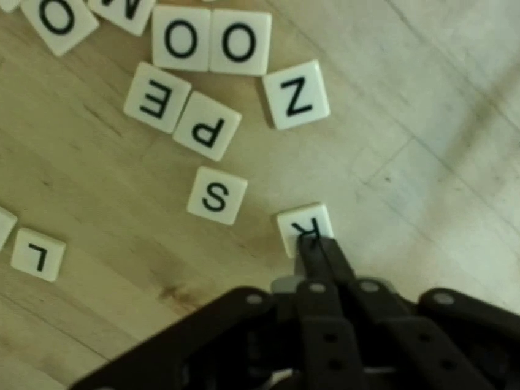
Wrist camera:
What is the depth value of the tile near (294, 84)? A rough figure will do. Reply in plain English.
Roughly 15 cm.
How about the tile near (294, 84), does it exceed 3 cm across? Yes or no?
No.
